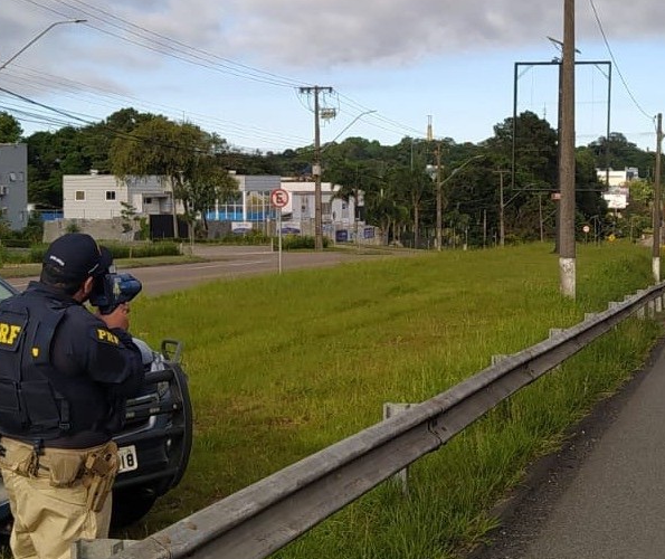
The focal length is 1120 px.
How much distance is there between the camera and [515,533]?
6547 mm

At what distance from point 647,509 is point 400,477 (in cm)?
164

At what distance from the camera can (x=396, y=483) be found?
6803 mm

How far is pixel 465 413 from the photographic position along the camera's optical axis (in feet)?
24.9

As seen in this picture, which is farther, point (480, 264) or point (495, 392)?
point (480, 264)

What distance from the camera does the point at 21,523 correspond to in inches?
176

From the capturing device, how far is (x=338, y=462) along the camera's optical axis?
17.2 ft

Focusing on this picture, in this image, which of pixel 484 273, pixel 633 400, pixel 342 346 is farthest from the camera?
pixel 484 273

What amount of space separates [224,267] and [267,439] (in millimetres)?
38428

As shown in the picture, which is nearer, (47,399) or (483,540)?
(47,399)

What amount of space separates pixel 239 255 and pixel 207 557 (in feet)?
203

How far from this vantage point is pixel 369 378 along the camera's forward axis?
12.9 metres

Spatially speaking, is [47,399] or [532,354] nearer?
[47,399]

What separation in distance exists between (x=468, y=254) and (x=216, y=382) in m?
36.1

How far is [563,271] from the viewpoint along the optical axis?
66.7 ft

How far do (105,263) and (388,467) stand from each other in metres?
2.18

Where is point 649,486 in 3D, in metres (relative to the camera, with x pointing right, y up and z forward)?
(2.19, -1.43, 7.73)

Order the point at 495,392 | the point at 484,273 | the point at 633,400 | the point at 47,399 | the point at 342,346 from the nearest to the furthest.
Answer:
the point at 47,399, the point at 495,392, the point at 633,400, the point at 342,346, the point at 484,273

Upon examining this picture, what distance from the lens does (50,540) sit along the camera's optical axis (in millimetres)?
4385

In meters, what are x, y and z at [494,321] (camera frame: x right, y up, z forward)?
(2.83, -0.73, 19.60)

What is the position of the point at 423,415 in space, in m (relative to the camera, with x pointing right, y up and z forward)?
(0.53, -0.79, 6.58)

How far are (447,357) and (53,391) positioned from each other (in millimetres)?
9458

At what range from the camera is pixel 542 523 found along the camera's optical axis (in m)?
6.78
